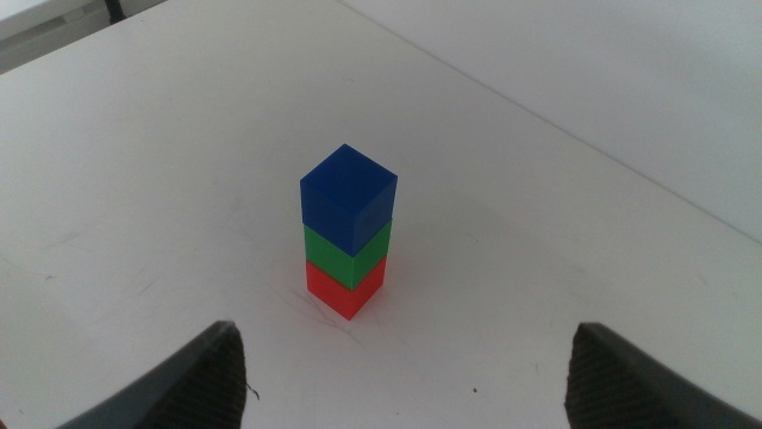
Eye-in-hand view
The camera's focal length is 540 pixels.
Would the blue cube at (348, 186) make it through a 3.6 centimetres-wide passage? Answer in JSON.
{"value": false}
